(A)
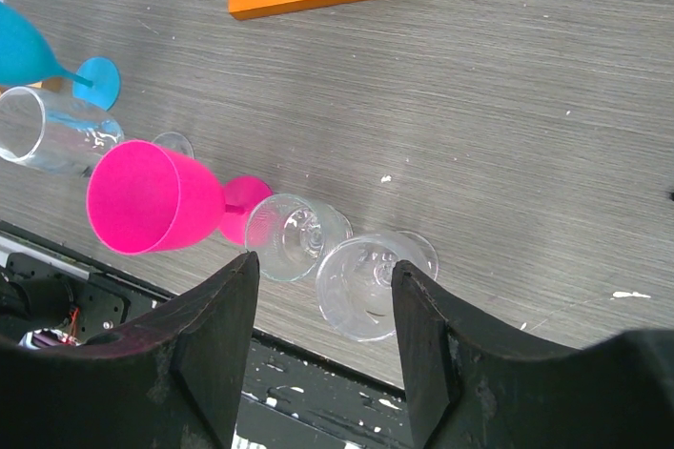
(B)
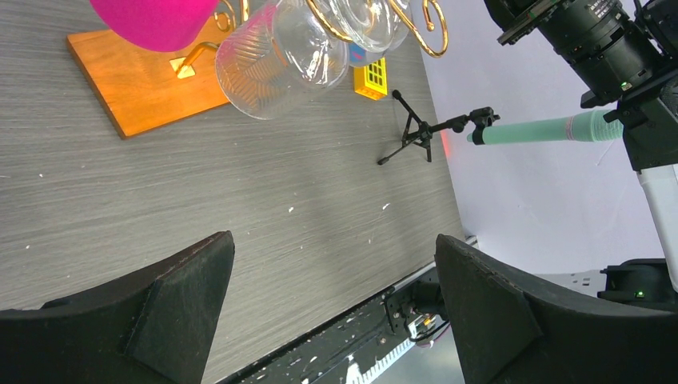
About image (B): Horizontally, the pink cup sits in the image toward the left.
